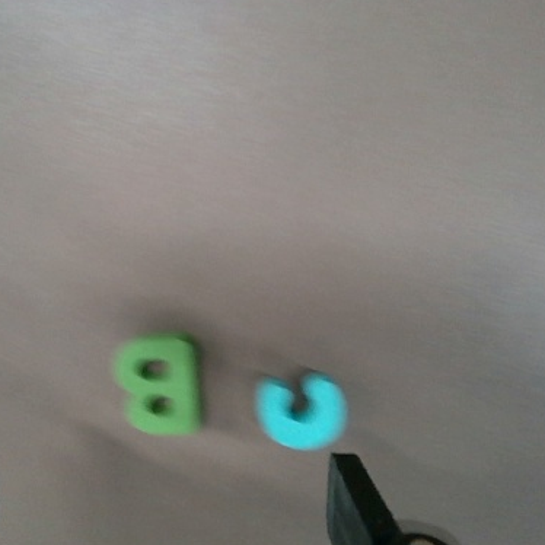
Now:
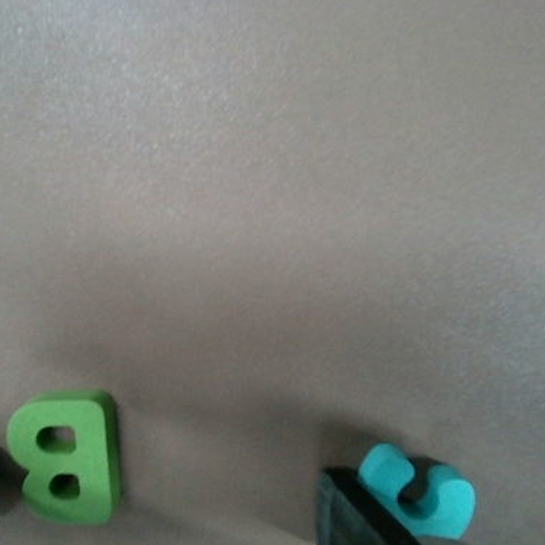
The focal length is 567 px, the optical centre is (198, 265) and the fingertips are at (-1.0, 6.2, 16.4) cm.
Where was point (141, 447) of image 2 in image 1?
[219, 379]
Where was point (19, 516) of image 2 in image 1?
[122, 428]
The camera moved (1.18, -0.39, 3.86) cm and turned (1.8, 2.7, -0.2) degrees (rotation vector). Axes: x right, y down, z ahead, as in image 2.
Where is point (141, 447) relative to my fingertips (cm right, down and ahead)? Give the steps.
In image 1: (219, 379)
Lens distortion: small
Without the rotation = (219, 379) rotated by (-1.8, -2.7, 0.2) degrees = (192, 398)
Parallax in x = 192 - 141 = 51 px
Pixels from centre = 192 - 198 = -6 px
Depth = (focal length · move right - pixels from centre · move ahead) / parallax = (567 · 1.18 - (-6) · 3.86) / 51 = (669.06 - (-23.16)) / 51 = 692.22 / 51 = 13.6 cm
Right of the camera = (x - centre x) · depth / focal length = (141 - 198) · 13.6 / 567 = -1.4 cm
Down from the camera = (y - centre y) · depth / focal length = (447 - 265) · 13.6 / 567 = 4.4 cm
Offset = (right, down, depth) - fingertips = (-1.4, 4.4, 13.6) - (-1.0, 6.2, 16.4) = (-0.4, -1.8, -2.8) cm
Would closing now pinch that exact spot? no
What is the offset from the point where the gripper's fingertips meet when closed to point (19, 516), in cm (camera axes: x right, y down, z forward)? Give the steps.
In image 1: (122, 428)
Lens distortion: small
Without the rotation = (122, 428) rotated by (-1.8, -2.7, 0.2) degrees = (93, 448)
Parallax in x = 93 - 19 = 74 px
Pixels from centre = 93 - 198 = -105 px
Depth = (focal length · move right - pixels from centre · move ahead) / parallax = (567 · 1.18 - (-105) · 3.86) / 74 = (669.06 - (-405.3)) / 74 = 1074.36 / 74 = 14.5 cm
Right of the camera = (x - centre x) · depth / focal length = (19 - 198) · 14.5 / 567 = -4.6 cm
Down from the camera = (y - centre y) · depth / focal length = (516 - 265) · 14.5 / 567 = 6.4 cm
Offset = (right, down, depth) - fingertips = (-4.6, 6.4, 14.5) - (-1.0, 6.2, 16.4) = (-3.6, 0.2, -1.9) cm
Would closing now pinch that exact spot? maybe
